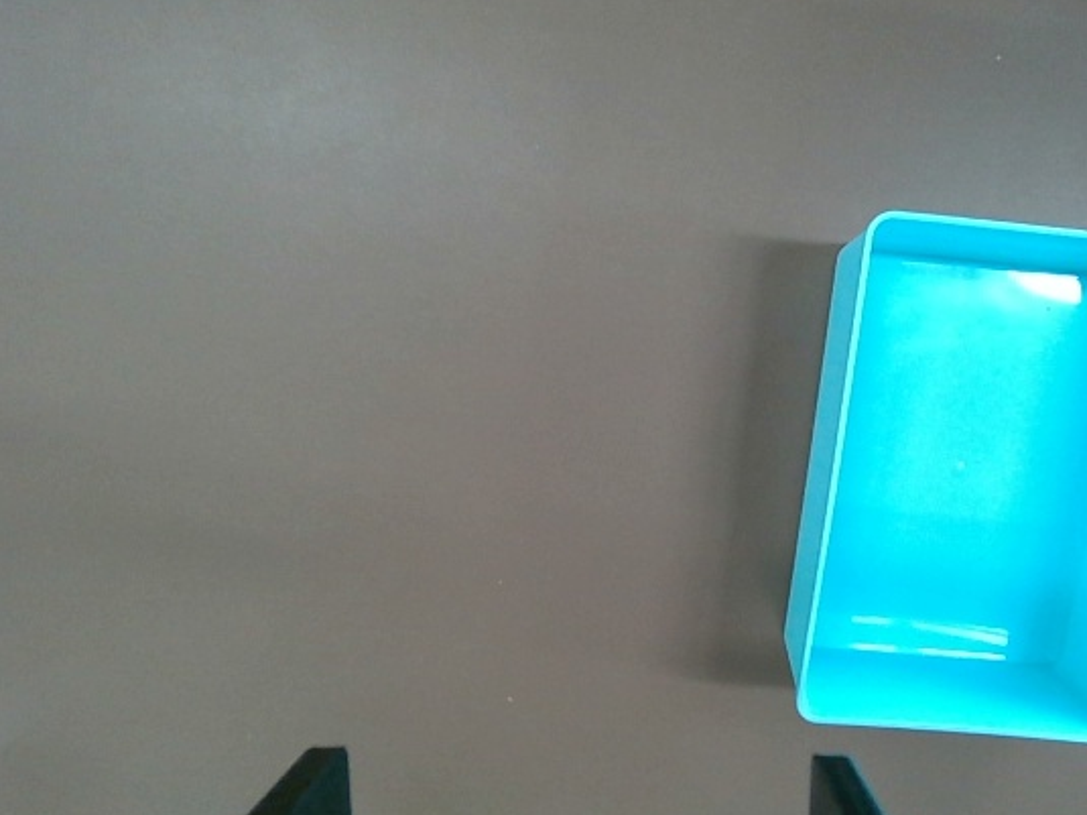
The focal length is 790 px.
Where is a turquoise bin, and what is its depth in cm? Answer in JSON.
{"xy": [1033, 385], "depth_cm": 56.1}
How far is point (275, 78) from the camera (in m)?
0.520
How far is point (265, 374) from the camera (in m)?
0.561
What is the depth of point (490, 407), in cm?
56.7
